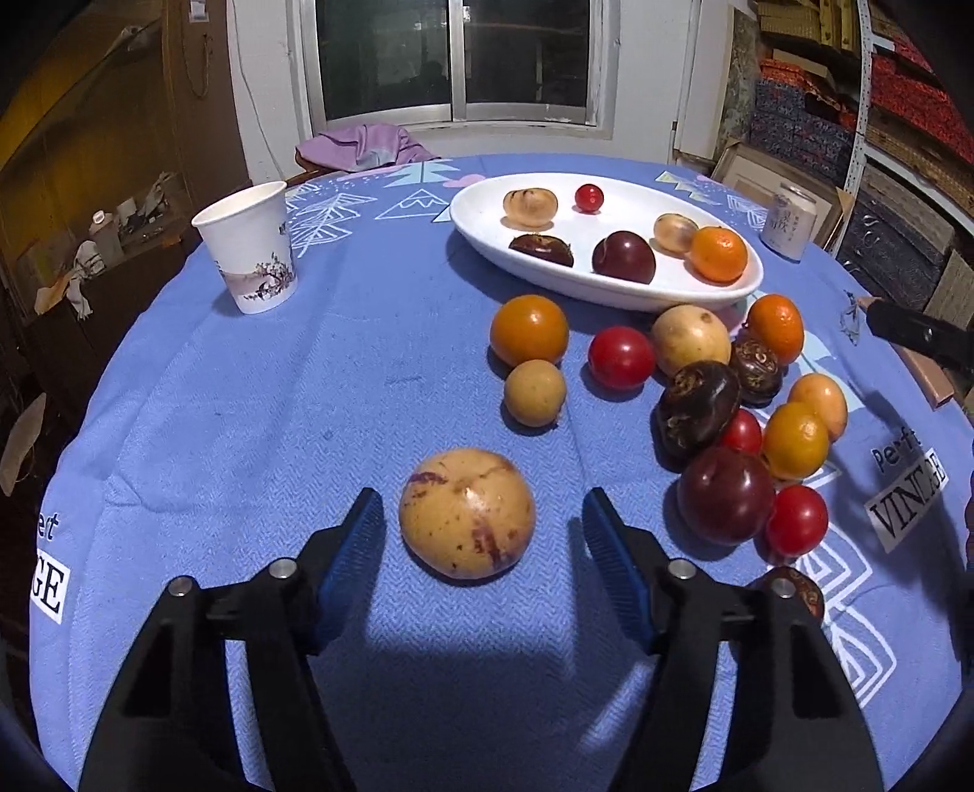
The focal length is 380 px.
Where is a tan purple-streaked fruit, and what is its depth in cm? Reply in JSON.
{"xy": [467, 513], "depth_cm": 10.2}
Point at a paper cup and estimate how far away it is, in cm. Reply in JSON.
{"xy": [246, 246], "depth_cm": 19.7}
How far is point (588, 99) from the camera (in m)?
1.09
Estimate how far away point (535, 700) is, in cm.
8.8
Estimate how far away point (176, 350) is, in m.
0.20
